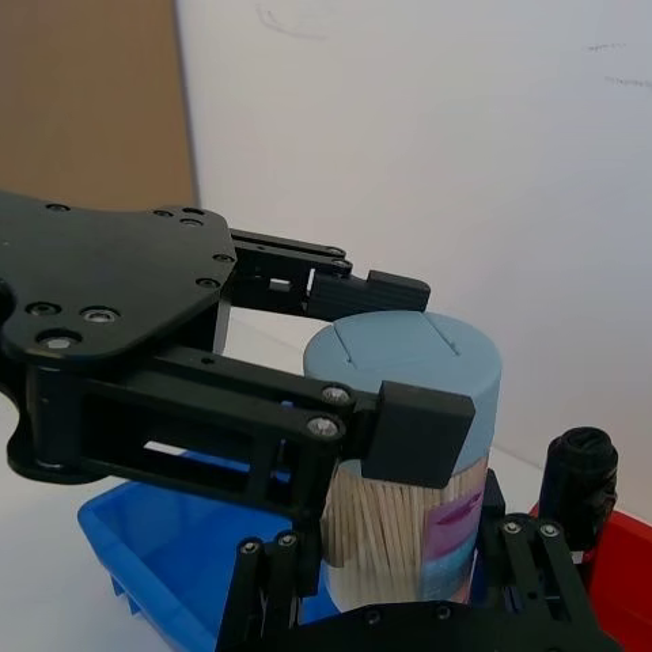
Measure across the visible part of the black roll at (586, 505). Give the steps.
Actual size: about 3.9 cm
Opposite edges: (541, 498), (612, 509)
Size in the image = sqrt((612 - 541)^2 + (509 - 498)^2) = 72 px
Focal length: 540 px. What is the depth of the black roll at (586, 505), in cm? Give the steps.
Depth = focal length * actual size / size in the image = 540 * 3.9 / 72 = 29.2 cm
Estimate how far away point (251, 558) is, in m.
0.13
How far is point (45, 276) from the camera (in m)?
0.10
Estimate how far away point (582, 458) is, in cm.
29.3
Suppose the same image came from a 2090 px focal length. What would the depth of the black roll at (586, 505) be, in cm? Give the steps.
Depth = focal length * actual size / size in the image = 2090 * 3.9 / 72 = 113.2 cm
